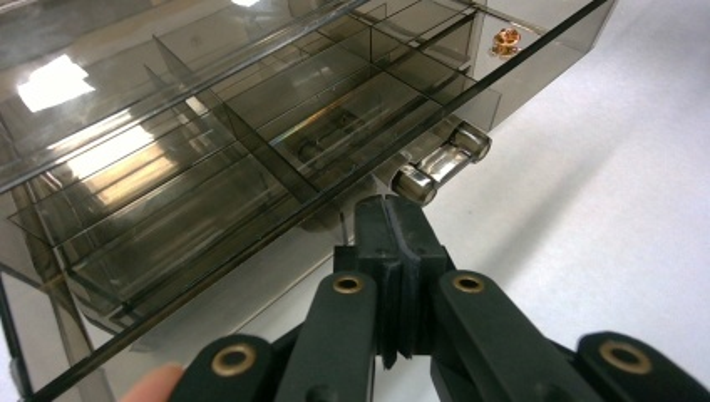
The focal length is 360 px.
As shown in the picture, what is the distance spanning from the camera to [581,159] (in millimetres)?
220

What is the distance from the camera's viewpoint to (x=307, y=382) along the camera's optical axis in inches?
1.96

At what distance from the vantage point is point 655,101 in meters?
0.25

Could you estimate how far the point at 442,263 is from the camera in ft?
0.25

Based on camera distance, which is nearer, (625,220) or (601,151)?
(625,220)

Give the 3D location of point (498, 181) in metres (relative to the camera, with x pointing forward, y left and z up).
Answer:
(0.214, -0.084, 0.012)

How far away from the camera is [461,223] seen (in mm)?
197

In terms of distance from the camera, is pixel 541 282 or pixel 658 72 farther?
pixel 658 72

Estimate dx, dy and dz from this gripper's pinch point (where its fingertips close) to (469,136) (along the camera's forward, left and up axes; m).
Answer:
(0.023, -0.034, 0.032)

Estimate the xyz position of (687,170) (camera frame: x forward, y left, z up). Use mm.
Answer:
(210, -193, 18)

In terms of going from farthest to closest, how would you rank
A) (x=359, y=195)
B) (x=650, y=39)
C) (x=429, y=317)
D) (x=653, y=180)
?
(x=650, y=39) > (x=653, y=180) > (x=359, y=195) > (x=429, y=317)

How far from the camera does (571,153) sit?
0.22 meters

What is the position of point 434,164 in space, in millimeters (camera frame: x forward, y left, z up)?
(132, -29, 13)

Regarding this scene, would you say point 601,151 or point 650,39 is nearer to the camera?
point 601,151

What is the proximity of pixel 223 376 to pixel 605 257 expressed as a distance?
7.55 inches

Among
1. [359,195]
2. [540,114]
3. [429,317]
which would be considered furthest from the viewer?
[540,114]

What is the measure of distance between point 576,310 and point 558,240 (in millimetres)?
38

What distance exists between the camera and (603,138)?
0.23 metres

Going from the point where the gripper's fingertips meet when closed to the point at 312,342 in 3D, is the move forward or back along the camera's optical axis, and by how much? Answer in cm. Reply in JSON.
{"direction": "back", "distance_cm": 5.7}

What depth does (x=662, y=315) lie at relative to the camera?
161mm

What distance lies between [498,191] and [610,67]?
0.527 ft

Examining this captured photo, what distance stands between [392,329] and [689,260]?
18.5 centimetres

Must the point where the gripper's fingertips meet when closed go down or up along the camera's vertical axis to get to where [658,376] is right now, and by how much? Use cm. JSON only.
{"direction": "down", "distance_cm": 1.8}

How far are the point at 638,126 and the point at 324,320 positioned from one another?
10.46 inches

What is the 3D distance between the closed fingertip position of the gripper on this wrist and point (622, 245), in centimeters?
14.5

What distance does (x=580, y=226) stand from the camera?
19.1 centimetres

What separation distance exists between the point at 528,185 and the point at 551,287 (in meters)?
0.06
